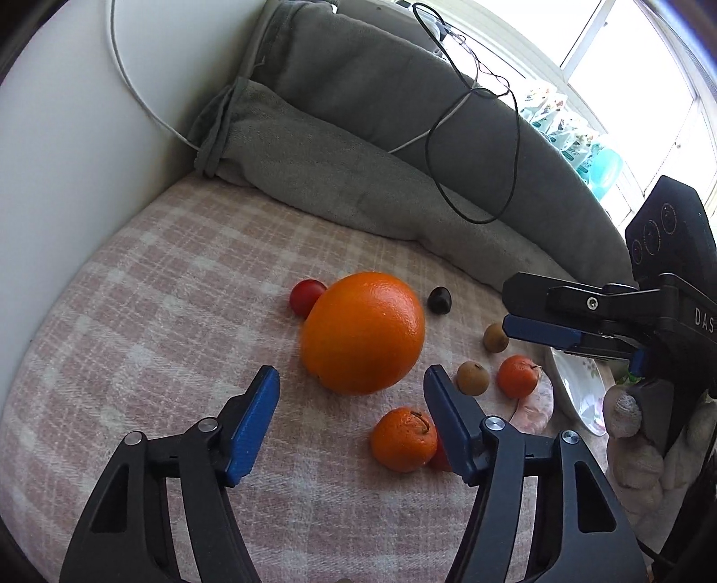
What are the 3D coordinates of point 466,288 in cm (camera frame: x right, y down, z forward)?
(12.9, -1.1, 29.7)

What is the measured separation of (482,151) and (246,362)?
1.000 feet

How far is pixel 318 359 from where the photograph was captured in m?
0.127

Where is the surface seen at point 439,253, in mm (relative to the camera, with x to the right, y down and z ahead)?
(98, -51, 301)

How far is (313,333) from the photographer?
0.419ft

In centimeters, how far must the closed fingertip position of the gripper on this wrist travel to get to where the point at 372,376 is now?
1.1

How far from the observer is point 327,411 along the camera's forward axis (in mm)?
141

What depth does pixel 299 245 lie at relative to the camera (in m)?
0.219

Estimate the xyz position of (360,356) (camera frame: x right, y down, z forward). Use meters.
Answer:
(0.003, 0.025, 0.120)

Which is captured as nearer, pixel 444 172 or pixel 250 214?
pixel 250 214

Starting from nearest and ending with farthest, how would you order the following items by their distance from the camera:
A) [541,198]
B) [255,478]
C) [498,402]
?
[255,478] < [498,402] < [541,198]

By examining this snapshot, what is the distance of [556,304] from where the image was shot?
88 millimetres

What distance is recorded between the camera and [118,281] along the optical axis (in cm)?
12.6

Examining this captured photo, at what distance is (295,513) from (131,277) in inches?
6.45

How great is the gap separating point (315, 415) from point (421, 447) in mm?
58

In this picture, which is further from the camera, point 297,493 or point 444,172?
point 444,172

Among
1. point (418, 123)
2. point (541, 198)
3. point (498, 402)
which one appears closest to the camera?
point (498, 402)

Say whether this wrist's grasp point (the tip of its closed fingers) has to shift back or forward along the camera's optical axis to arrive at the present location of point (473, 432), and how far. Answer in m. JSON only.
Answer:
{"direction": "back", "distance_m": 0.062}

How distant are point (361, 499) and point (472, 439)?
0.084 m

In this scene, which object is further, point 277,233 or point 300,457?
point 277,233

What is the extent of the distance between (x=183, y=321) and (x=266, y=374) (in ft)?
0.235

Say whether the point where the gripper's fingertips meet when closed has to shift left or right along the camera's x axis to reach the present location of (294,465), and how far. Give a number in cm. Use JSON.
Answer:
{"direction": "left", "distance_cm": 2.8}

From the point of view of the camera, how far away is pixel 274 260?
197mm

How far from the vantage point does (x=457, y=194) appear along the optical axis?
0.278m

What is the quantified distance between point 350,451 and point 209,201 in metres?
0.218

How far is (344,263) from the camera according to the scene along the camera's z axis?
0.228 metres

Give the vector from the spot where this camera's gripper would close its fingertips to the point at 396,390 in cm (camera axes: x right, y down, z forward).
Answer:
(2.9, 2.5, 4.1)
